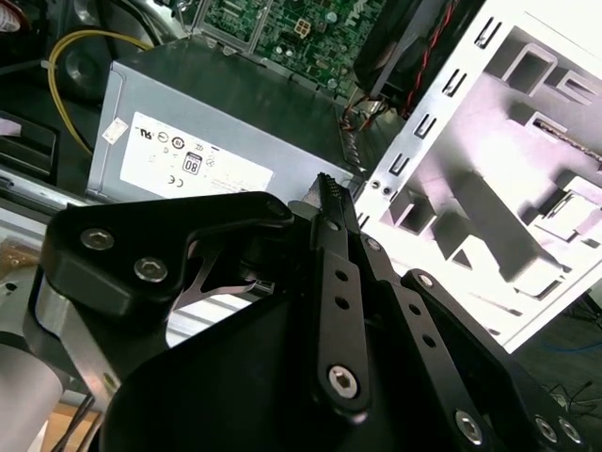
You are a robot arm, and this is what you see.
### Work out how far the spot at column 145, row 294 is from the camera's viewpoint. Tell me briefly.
It's 7.1 cm away.

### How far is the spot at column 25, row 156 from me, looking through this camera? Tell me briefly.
20.6 cm from the camera.

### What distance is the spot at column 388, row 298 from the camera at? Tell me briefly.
I'd say 9.8 cm.

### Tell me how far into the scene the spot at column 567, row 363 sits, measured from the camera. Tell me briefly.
Roughly 177.6 cm from the viewpoint.

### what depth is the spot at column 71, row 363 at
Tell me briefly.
About 8.3 cm.

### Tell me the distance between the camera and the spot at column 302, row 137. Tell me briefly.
Maybe 21.4 cm.

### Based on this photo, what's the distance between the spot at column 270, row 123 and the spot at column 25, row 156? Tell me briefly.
About 13.8 cm, straight-line.

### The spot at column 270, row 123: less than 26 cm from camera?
yes

